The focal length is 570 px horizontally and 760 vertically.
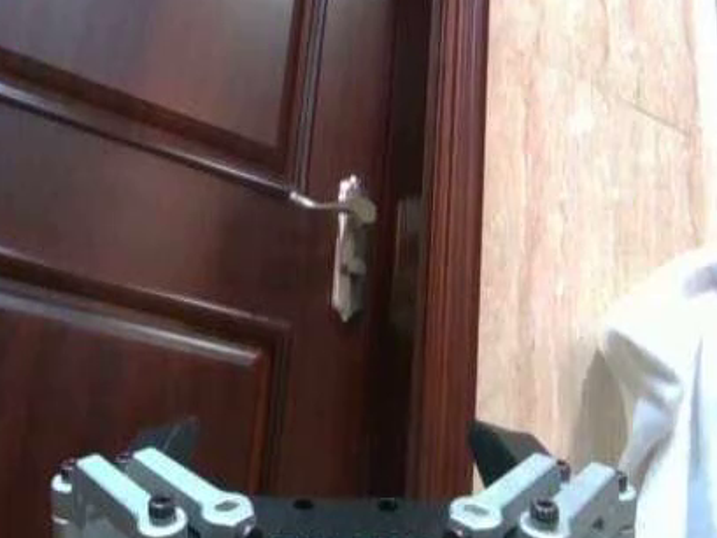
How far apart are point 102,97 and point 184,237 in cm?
15.9

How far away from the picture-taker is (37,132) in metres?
0.608

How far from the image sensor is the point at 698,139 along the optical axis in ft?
3.234

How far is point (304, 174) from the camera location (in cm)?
75.7

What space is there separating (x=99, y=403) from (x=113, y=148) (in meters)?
0.223

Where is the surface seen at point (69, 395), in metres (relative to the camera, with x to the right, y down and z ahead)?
(-0.314, 0.103, 0.590)

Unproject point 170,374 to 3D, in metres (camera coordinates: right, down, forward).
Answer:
(-0.218, 0.091, 0.643)

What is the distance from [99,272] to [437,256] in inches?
15.57

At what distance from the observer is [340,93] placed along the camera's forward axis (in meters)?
0.802

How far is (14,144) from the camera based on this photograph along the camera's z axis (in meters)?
0.595

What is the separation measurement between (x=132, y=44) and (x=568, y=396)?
0.650m

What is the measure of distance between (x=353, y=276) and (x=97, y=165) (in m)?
0.335

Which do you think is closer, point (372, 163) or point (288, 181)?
point (288, 181)

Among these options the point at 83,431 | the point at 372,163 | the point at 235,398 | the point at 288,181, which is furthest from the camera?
the point at 372,163

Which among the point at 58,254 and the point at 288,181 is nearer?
the point at 58,254

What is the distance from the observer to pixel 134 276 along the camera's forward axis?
637mm

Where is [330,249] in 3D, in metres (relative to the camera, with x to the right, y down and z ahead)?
(-0.039, -0.020, 0.757)

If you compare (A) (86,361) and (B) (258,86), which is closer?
(A) (86,361)

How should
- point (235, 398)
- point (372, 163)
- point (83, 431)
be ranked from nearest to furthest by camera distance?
point (83, 431)
point (235, 398)
point (372, 163)

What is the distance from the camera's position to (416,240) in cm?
71.5

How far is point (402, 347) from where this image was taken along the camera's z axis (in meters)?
0.702

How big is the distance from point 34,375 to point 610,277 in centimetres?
75.3

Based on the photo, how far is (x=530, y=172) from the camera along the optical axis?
2.623ft
